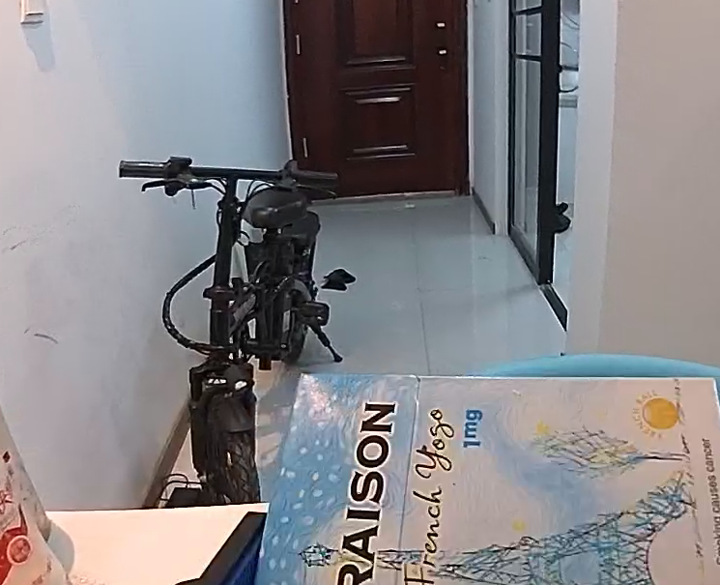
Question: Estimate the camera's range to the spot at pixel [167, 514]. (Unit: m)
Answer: It's 0.423 m away.

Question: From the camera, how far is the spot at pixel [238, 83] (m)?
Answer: I'd estimate 2.643 m.

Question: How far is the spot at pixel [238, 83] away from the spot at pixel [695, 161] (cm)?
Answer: It comes to 206.1 cm.

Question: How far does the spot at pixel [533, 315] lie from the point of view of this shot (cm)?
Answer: 228.7 cm, roughly.

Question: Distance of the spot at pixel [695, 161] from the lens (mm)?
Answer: Close to 1278 mm.

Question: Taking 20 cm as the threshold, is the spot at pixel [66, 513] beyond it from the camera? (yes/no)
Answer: Yes

